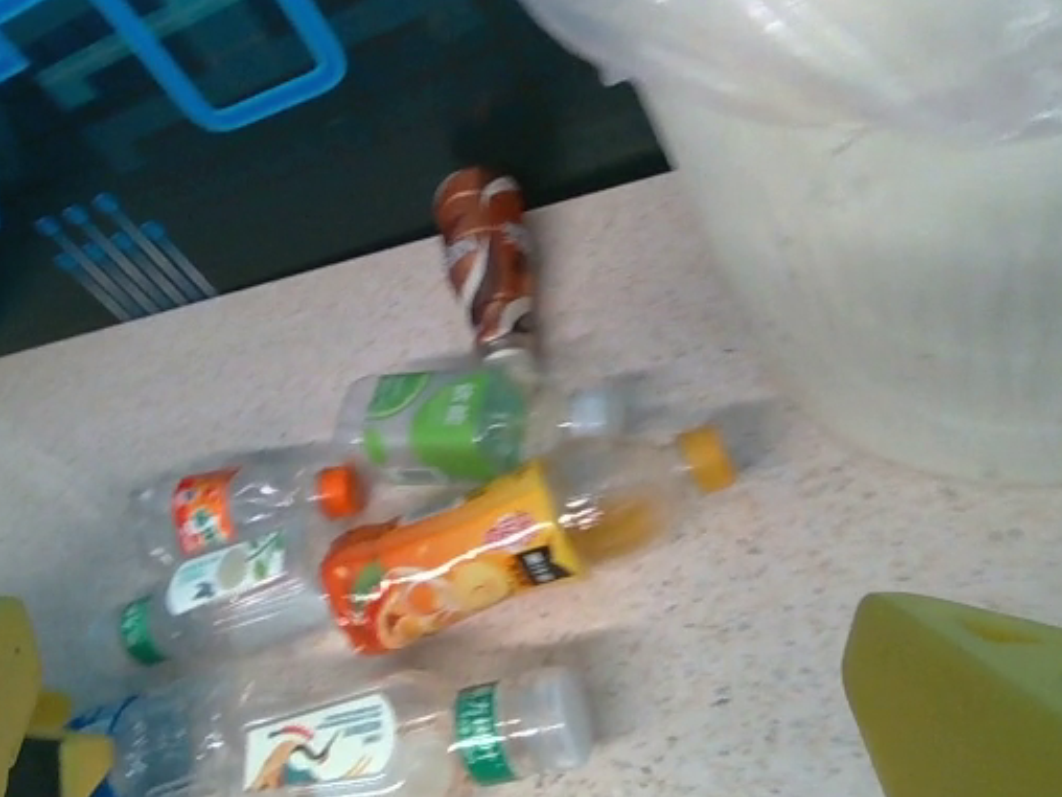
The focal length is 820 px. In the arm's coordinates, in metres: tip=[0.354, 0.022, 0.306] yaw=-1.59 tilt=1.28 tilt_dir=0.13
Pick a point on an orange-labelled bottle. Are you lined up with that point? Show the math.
Orange-labelled bottle: pixel (452, 578)
Going straight down, the gripper lands: below the picture
Error right in the picture ≈ -0.111 m
Error up in the picture ≈ 0.148 m
Picture right, in the arm's axes = (cos(yaw), sin(yaw)) = (cos(-1.59), sin(-1.59)) = (-0.019, -1.000)
Picture up, in the arm's axes = (-sin(yaw), cos(yaw)) = (1.000, -0.019)
Move = error right × picture right + error up × picture up = -0.111 × (-0.019, -1.000) + 0.148 × (1.000, -0.019) = (0.150, 0.108) m
Goal = tip + move = (0.354, 0.022) + (0.150, 0.108) = (0.504, 0.130) m
Length of the move = √(0.150² + 0.108²) = 0.185 m
Lined up (within 0.02 m)? 0.185 ≥ 0.02, so no
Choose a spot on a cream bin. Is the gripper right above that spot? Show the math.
Cream bin: pixel (881, 243)
Going straight down, the gripper lands: below the picture
Error right in the picture ≈ 0.094 m
Error up in the picture ≈ 0.158 m
Picture right, in the arm's axes = (cos(yaw), sin(yaw)) = (cos(-1.59), sin(-1.59)) = (-0.019, -1.000)
Picture up, in the arm's axes = (-sin(yaw), cos(yaw)) = (1.000, -0.019)
Move = error right × picture right + error up × picture up = 0.094 × (-0.019, -1.000) + 0.158 × (1.000, -0.019) = (0.156, -0.097) m
Goal = tip + move = (0.354, 0.022) + (0.156, -0.097) = (0.510, -0.075) m
Length of the move = √(0.156² + (-0.097)²) = 0.184 m
Lined up (within 0.02 m)? 0.184 ≥ 0.02, so no
